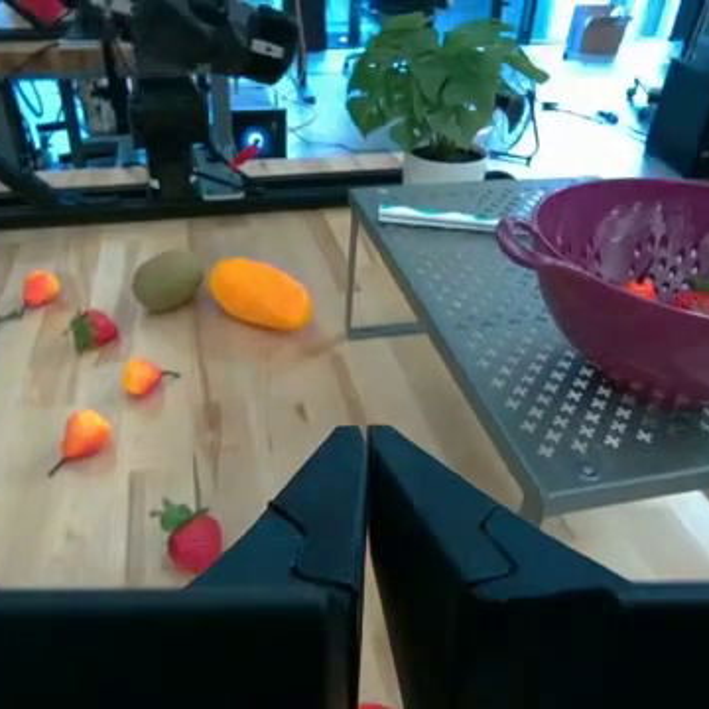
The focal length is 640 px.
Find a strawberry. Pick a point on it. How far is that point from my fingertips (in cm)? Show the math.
Where the fingertips would meet: at (375, 460), depth ~ 10.9 cm
Strawberry: at (193, 544), depth ~ 36.9 cm
Ahead = object depth - fingertip depth = 36.9 - 10.9 = 26.0 cm
Right of the fingertips ~ -7.9 cm
Down from the fingertips ~ 9.3 cm
Distance = sqrt(ahead**2 + right**2 + down**2) = sqrt(26.0**2 + (-7.9)**2 + 9.3**2) = 28.7 cm
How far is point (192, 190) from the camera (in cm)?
76.9
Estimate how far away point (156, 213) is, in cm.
76.7
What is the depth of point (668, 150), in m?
3.254
